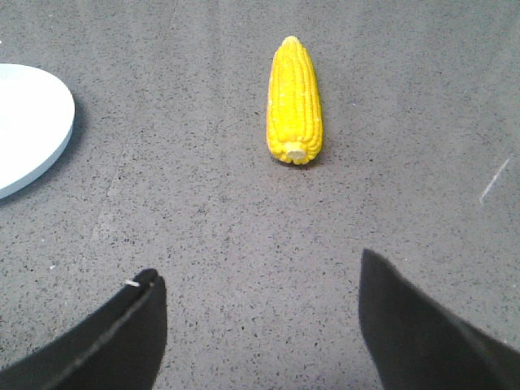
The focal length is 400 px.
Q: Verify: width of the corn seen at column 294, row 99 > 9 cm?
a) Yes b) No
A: b
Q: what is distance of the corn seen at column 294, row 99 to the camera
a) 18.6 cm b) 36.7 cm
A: b
